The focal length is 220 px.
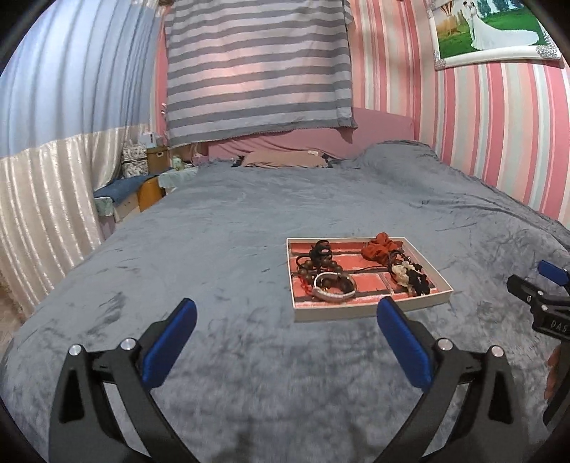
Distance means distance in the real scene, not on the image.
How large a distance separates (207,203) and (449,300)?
893 mm

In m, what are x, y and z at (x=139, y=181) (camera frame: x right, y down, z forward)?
(-1.298, -0.462, 1.597)

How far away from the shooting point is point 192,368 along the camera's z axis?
0.819ft

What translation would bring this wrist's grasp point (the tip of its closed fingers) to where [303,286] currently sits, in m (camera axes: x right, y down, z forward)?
(0.036, 0.069, 0.294)

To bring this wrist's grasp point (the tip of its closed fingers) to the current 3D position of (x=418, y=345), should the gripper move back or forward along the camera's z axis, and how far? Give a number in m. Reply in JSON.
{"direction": "back", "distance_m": 0.062}

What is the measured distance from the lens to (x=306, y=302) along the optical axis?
1.264 ft

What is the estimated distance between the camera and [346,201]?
3.000 ft

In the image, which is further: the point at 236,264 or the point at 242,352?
the point at 236,264

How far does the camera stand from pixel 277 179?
123.9 centimetres

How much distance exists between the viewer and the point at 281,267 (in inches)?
19.19

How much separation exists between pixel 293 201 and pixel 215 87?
151.9cm

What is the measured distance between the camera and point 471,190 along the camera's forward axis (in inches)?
29.21

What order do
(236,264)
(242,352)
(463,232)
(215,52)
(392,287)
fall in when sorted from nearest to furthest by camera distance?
(242,352)
(392,287)
(236,264)
(463,232)
(215,52)

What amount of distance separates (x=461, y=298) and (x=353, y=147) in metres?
1.774

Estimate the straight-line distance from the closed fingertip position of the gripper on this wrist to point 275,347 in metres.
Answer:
0.212

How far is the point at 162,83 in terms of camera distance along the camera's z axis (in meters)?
1.602

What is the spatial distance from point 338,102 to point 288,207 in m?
1.364

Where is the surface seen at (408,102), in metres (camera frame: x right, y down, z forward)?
(1.278, -1.374, 1.729)

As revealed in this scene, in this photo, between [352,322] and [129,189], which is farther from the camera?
[129,189]

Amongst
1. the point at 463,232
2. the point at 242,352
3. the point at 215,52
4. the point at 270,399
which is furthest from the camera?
the point at 215,52

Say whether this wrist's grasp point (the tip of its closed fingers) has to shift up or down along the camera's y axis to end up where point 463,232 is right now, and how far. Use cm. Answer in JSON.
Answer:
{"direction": "up", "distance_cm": 4.0}

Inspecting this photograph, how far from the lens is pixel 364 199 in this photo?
943mm

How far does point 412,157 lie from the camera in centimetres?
143.7

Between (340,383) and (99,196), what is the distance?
1.881 meters

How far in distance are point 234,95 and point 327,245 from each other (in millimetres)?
1772

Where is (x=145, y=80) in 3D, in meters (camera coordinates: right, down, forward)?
(-1.488, -1.626, 1.529)

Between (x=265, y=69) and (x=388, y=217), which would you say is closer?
(x=388, y=217)
